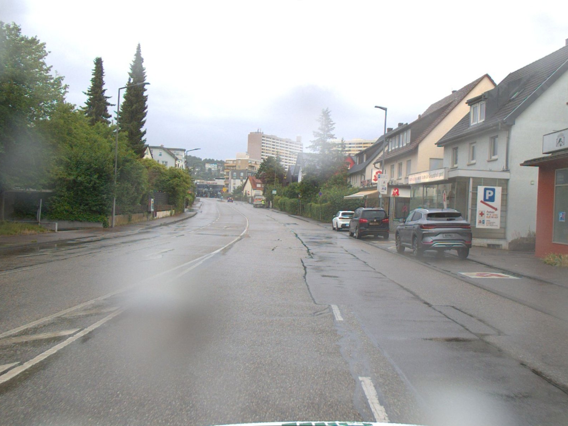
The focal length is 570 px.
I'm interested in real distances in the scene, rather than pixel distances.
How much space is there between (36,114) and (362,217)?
17.7 m

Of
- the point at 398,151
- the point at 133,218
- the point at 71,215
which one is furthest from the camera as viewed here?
the point at 398,151

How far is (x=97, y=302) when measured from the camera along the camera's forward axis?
953 centimetres

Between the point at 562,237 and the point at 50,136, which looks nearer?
the point at 562,237

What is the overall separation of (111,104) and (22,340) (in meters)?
71.8

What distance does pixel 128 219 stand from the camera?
4153cm

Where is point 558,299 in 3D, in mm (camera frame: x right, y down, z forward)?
(5170, 1546, 10673)

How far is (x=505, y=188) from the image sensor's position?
27.8m

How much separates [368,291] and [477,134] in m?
24.0

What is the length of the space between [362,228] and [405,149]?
1633 cm

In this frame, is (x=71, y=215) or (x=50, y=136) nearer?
(x=50, y=136)

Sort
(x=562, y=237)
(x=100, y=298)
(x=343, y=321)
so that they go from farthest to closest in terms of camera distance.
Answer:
(x=562, y=237)
(x=100, y=298)
(x=343, y=321)

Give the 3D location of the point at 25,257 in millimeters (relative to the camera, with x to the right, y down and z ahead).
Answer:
(-7469, 1219, 16755)

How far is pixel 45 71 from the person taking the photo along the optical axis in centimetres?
2635

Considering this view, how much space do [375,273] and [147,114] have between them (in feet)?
153

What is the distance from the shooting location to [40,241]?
72.2 ft

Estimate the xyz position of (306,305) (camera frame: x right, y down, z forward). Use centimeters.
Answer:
(39, 148, 967)

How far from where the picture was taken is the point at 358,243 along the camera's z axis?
2759 cm

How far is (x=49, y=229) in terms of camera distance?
2795 cm

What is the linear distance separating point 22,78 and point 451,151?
25.6 m

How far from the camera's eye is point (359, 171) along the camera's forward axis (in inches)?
2720

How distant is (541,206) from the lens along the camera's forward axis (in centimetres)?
2067

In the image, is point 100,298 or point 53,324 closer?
point 53,324
